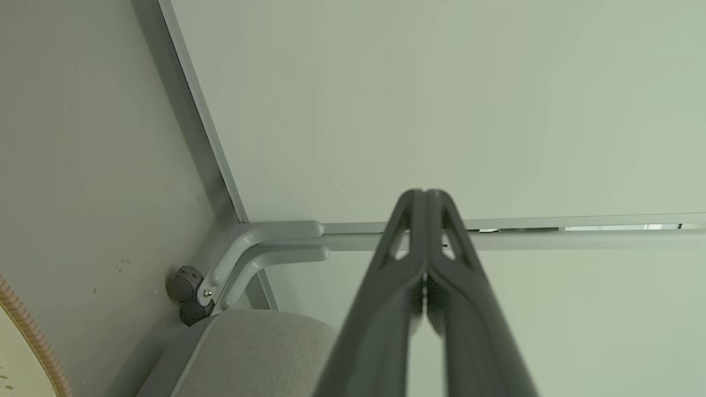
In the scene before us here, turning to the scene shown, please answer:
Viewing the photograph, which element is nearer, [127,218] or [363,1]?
[363,1]

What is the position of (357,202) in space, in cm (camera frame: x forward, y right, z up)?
(89.3, 1.0, -0.7)

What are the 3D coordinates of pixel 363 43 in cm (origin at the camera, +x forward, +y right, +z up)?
(70.0, 1.7, 25.0)

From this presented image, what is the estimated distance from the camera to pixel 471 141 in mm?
770

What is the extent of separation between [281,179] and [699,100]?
757 mm

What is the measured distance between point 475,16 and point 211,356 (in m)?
0.655

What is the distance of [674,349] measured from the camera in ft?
3.289

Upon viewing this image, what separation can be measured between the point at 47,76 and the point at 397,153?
527 millimetres

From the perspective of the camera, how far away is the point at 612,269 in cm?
88.6

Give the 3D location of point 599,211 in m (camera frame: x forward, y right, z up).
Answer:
(0.809, 0.484, -0.026)

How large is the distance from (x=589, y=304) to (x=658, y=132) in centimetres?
44.8

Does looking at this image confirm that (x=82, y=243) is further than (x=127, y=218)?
No

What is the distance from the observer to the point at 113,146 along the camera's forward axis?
716mm

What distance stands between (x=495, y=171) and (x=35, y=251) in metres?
0.701

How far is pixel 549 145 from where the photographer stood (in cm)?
74.6

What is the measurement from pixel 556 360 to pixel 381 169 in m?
0.714

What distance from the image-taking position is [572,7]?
604mm

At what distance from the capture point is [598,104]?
684 millimetres

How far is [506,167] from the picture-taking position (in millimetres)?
790

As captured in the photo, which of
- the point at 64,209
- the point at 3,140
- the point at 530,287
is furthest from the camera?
the point at 530,287

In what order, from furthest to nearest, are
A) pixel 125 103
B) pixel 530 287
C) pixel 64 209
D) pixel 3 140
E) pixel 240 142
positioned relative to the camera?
pixel 530 287 → pixel 240 142 → pixel 125 103 → pixel 64 209 → pixel 3 140

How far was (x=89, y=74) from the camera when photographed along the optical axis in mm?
671

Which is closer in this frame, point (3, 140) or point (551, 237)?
point (3, 140)
